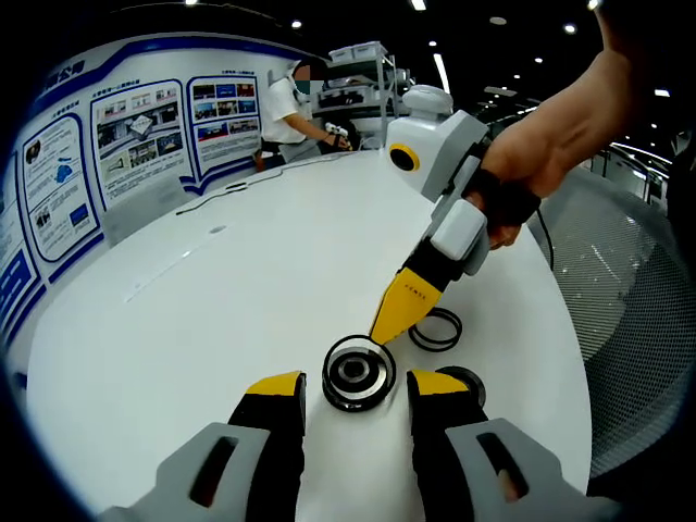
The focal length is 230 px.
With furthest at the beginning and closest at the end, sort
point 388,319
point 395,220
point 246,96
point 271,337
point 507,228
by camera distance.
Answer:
point 246,96 → point 395,220 → point 271,337 → point 507,228 → point 388,319

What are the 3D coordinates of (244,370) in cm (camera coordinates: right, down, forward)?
(-8.7, 8.3, 15.7)

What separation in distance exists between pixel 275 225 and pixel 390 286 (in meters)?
0.33

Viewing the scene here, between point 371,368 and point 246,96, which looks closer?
point 371,368

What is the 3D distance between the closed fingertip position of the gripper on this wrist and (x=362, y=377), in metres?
0.02

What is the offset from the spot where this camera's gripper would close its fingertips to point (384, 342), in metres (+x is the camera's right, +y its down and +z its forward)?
(0.015, -0.014, 0.014)

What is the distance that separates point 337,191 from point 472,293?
449mm

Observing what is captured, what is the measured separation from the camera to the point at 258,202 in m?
0.57

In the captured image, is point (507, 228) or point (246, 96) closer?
point (507, 228)

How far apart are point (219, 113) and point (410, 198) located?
235.6 cm

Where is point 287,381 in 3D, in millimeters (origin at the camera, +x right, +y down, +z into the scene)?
(-30, 53, 94)

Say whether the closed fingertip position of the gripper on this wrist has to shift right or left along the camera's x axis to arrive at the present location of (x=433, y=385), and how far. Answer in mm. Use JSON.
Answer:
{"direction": "right", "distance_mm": 31}

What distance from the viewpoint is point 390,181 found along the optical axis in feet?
2.09

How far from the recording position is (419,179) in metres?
0.17

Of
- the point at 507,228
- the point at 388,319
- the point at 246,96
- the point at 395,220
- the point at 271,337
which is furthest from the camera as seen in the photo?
the point at 246,96

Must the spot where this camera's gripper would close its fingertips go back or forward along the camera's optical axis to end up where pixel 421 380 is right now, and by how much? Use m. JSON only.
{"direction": "back", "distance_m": 0.025}

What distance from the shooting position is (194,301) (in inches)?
9.17

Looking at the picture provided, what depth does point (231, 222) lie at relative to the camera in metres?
0.46

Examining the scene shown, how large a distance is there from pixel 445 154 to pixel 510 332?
0.517ft

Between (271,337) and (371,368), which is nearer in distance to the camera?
(371,368)

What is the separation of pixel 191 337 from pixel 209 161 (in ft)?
7.67

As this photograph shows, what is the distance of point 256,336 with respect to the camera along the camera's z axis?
188 mm

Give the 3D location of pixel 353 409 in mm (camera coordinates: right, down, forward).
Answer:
(1, 90, 125)

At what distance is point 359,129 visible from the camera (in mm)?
2270

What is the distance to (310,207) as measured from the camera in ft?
1.57

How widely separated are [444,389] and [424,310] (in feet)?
0.17

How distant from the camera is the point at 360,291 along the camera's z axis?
232 mm
